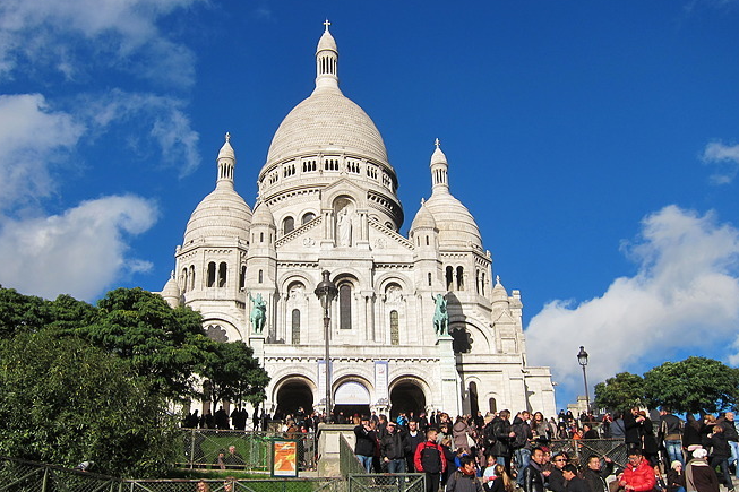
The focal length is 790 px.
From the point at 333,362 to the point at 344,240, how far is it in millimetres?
10542

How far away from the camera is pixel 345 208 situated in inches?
2157

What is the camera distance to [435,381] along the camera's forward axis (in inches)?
1811

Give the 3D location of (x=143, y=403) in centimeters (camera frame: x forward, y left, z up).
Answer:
(2037, 590, -410)

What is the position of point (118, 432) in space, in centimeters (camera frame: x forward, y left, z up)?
(1836, 591, -439)

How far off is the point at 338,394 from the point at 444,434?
2595 centimetres

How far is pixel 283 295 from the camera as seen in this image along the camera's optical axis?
4998 cm

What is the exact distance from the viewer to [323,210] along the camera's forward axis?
53753 millimetres

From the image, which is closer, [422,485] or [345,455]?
[422,485]

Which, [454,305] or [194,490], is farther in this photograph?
[454,305]

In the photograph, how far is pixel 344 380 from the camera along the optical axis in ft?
150

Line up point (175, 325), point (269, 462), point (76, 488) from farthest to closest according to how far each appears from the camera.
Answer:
point (175, 325), point (269, 462), point (76, 488)

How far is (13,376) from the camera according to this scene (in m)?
17.5

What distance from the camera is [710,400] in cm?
5718

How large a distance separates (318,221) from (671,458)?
1470 inches

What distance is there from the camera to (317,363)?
4502cm

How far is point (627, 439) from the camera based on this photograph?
18.6 metres

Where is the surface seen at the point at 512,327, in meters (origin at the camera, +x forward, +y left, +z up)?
(59.73, -10.78, -6.17)

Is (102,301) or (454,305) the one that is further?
(454,305)

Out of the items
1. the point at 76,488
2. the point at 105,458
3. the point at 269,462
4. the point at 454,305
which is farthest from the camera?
the point at 454,305

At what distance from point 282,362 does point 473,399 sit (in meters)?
14.7

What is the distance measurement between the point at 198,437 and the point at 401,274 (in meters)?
28.2

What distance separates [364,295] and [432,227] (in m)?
7.26
